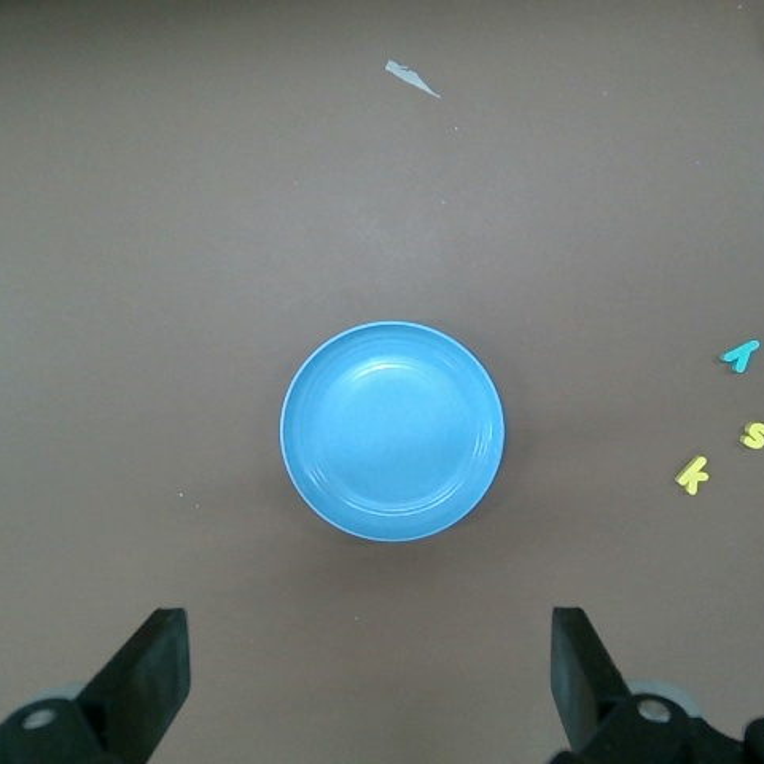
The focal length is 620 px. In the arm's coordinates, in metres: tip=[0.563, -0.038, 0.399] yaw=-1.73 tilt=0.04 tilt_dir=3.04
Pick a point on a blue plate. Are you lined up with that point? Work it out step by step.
Blue plate: pixel (393, 420)
Going straight down, the gripper lands at: (398, 401)
Error right in the picture ≈ -0.004 m
Error up in the picture ≈ -0.018 m
Picture right, in the arm's axes = (cos(yaw), sin(yaw)) = (cos(-1.73), sin(-1.73)) = (-0.159, -0.987)
Picture up, in the arm's axes = (-sin(yaw), cos(yaw)) = (0.987, -0.159)
Move = error right × picture right + error up × picture up = -0.004 × (-0.159, -0.987) + (-0.018) × (0.987, -0.159) = (-0.017, 0.007) m
Goal = tip + move = (0.563, -0.038) + (-0.017, 0.007) = (0.546, -0.031) m
Length of the move = √((-0.017)² + 0.007²) = 0.018 m
Lined up (within 0.02 m)? 0.018 < 0.02, so yes
